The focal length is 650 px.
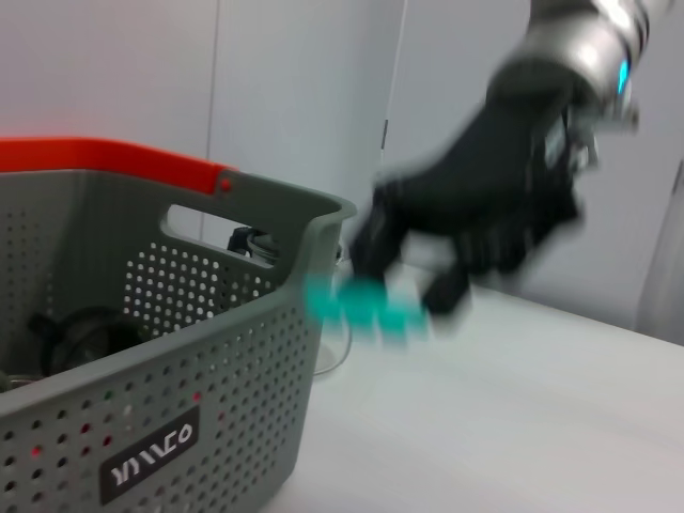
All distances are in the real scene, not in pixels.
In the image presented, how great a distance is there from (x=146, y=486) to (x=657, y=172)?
0.742 m

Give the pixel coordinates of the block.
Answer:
[362,311]

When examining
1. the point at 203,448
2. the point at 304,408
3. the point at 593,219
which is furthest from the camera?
the point at 593,219

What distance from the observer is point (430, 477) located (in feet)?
1.557

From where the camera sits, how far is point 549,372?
0.679 metres

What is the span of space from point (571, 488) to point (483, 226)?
0.266 metres

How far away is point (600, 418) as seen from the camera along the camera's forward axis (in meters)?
0.600

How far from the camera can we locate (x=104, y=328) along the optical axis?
49.3 centimetres

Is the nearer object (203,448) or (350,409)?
(203,448)

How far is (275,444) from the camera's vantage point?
39.5 centimetres

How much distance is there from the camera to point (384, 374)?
2.034 ft

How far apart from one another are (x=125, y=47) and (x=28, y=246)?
0.175 meters

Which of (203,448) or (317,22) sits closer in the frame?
(203,448)

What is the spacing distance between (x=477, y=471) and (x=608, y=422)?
176 millimetres

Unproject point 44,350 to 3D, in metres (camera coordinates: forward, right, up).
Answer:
(0.494, -0.218, -0.067)

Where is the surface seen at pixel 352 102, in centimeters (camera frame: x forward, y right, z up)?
(85.1, 2.2, 20.7)

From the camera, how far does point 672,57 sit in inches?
30.78

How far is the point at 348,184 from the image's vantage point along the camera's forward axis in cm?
90.0
